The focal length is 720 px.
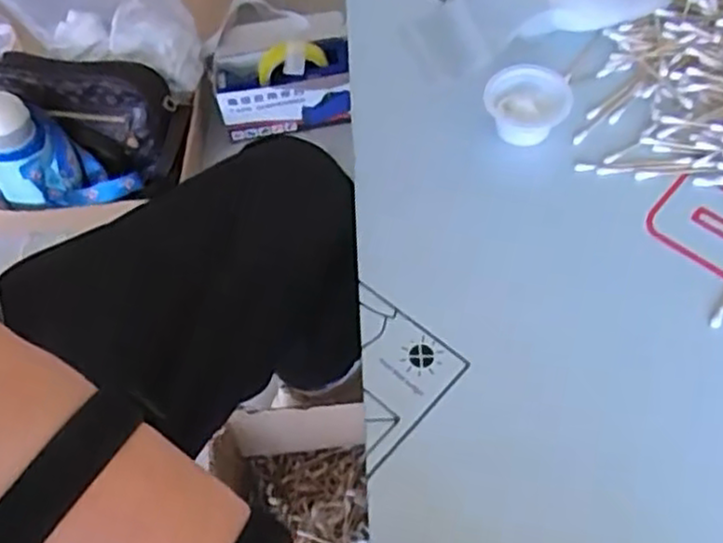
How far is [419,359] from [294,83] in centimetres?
69.9

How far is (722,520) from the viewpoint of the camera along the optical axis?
0.355 meters

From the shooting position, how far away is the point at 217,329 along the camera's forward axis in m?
0.619

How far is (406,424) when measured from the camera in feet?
1.260

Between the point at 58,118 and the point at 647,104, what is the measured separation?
2.622 feet

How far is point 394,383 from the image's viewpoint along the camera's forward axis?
15.63 inches

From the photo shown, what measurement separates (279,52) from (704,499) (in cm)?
82.8

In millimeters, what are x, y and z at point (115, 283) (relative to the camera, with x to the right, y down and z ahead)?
(-207, 10, 606)

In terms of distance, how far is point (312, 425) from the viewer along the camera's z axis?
0.749m

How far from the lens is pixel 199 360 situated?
0.633 meters

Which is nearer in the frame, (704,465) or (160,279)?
(704,465)

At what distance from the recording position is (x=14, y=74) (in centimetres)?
97.2

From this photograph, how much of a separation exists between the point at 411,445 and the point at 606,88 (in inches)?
10.98

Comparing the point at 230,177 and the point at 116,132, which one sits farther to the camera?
the point at 116,132

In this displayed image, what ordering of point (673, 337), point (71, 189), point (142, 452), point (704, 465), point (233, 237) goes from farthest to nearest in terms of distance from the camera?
point (71, 189) > point (233, 237) > point (673, 337) > point (704, 465) > point (142, 452)

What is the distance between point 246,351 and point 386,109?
245 millimetres

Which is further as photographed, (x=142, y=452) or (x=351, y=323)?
(x=351, y=323)

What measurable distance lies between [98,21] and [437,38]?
0.656 m

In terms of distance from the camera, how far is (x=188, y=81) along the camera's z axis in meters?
1.042

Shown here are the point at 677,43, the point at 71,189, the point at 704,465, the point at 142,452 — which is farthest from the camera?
the point at 71,189

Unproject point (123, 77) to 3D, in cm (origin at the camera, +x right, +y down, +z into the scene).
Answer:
(-32.5, -26.4, 98.5)

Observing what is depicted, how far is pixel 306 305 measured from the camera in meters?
0.592

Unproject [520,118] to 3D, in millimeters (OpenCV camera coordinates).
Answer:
(102, -98, 463)
